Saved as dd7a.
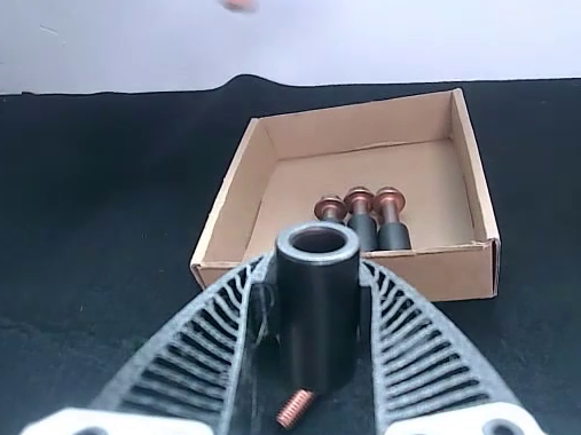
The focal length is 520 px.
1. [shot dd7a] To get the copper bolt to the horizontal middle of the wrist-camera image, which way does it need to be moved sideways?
Left
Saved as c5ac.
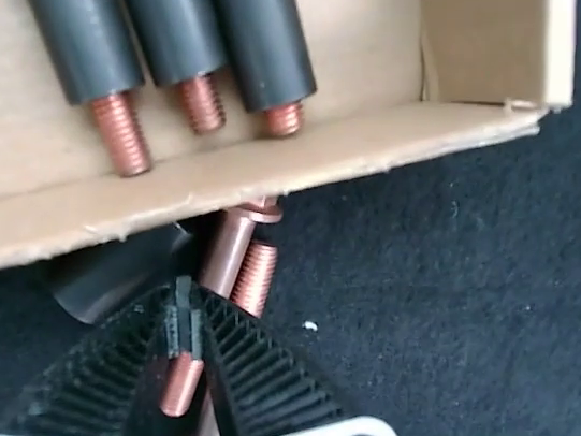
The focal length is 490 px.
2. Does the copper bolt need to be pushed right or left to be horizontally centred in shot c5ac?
Right
